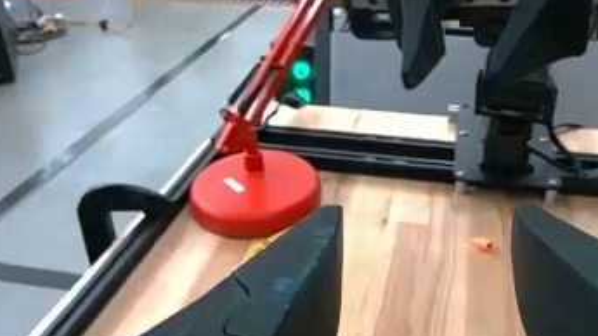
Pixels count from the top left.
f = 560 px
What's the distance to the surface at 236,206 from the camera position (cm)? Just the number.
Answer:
62.2
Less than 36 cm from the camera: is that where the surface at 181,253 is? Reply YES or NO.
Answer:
NO
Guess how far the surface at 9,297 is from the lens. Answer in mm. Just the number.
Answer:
1877
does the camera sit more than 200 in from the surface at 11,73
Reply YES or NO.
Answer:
NO
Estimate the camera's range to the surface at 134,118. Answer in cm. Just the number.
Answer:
295.4
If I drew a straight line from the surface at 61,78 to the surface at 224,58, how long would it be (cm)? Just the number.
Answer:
93.8
